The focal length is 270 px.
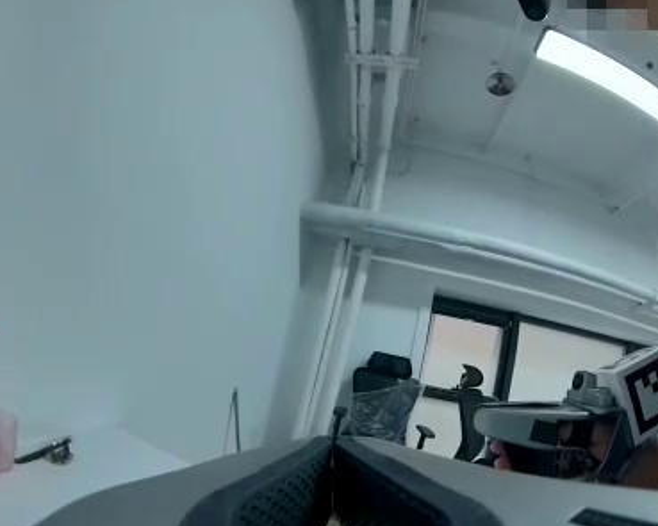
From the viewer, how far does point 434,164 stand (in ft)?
7.961

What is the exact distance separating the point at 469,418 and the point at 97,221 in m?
2.256

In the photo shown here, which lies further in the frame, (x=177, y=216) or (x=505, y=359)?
(x=505, y=359)

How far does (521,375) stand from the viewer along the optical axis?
2.134 meters

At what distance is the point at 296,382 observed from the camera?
2.077 metres

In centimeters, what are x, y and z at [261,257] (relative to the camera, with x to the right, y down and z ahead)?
(-36.9, -3.4, 144.7)

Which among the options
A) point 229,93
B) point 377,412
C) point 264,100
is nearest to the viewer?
point 229,93

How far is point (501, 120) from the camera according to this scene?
6.928 ft

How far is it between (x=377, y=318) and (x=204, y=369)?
4.885ft

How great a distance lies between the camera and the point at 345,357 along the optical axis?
6.305 feet

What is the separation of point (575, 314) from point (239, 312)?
3115mm

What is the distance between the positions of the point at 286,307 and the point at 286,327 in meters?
0.187

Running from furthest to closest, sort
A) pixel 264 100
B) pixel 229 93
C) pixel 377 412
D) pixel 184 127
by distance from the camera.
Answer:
1. pixel 377 412
2. pixel 264 100
3. pixel 229 93
4. pixel 184 127

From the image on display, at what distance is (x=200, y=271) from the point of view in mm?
940

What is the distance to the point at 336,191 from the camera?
7.996 ft

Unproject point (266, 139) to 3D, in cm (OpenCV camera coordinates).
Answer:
(-30.0, -60.4, 126.5)

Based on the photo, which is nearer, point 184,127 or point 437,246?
point 184,127

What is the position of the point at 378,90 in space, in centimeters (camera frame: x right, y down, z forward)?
(36.7, -131.6, 188.6)

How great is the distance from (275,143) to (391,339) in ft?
5.455

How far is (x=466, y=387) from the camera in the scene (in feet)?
5.920

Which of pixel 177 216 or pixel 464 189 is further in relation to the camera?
pixel 464 189

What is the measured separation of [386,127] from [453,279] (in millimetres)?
1381

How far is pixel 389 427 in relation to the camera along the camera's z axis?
1.683 metres
